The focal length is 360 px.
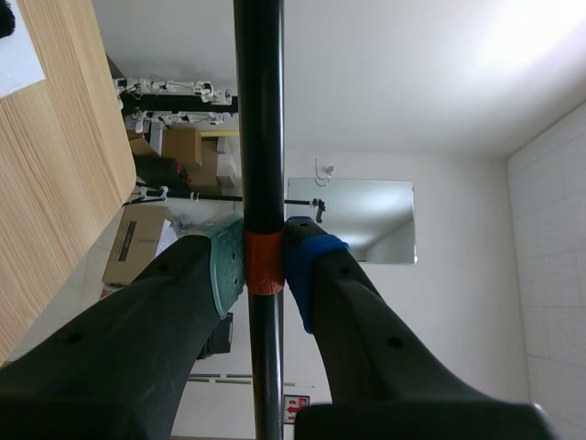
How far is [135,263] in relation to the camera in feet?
6.69

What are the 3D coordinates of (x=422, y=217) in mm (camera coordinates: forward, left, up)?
(2802, -967, 3)

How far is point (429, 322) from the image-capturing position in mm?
2618

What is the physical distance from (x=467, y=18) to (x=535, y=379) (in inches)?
94.01

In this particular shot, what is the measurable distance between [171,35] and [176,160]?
764 mm

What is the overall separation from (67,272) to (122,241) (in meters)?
1.77

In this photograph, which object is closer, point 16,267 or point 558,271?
point 16,267

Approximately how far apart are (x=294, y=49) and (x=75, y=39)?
1.45 meters

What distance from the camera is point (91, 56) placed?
1.612 feet

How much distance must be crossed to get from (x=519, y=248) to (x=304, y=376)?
1.86 metres

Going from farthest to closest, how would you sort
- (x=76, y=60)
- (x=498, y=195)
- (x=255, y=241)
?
(x=498, y=195), (x=76, y=60), (x=255, y=241)

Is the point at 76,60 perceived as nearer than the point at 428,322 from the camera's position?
Yes

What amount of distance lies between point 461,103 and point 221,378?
225.7 centimetres

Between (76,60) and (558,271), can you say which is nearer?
(76,60)

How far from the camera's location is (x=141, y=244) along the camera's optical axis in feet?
6.82

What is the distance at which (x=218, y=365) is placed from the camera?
7.465 feet

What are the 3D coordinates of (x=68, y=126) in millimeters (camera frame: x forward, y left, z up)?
(453, 296, 118)

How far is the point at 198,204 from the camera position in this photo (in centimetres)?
242.4

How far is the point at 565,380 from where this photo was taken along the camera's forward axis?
7.313 ft

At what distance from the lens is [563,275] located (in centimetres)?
227.1

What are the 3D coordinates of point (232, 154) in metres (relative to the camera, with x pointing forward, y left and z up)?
(2.471, 0.460, 0.438)

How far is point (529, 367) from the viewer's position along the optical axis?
253.2 centimetres

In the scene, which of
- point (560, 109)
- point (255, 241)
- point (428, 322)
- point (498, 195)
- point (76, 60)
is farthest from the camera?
point (498, 195)
